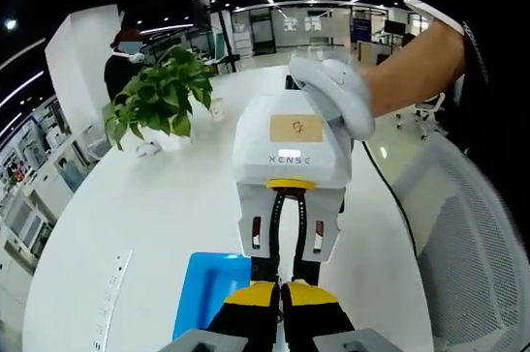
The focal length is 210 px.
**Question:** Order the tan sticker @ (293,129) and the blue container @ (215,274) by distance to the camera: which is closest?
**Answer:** The tan sticker

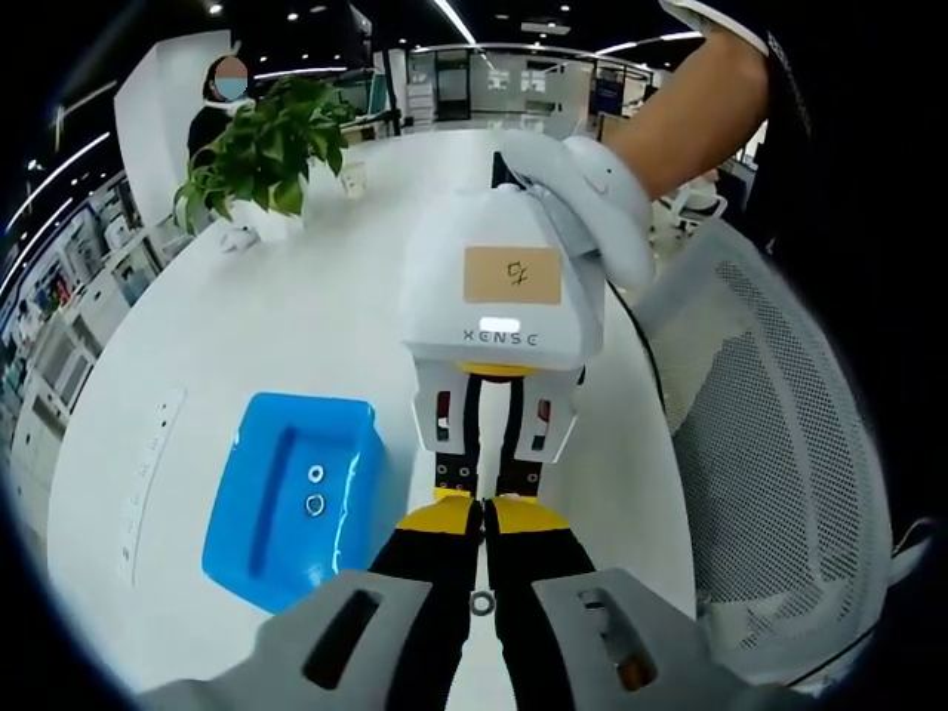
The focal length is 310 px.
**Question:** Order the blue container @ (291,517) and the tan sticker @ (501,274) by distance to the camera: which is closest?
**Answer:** The tan sticker

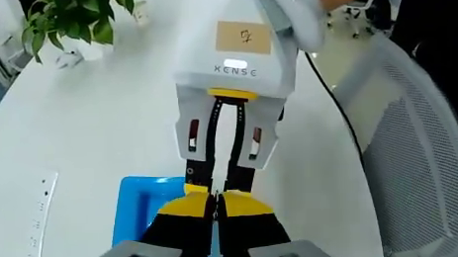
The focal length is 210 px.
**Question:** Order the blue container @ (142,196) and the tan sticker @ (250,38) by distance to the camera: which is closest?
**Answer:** The tan sticker

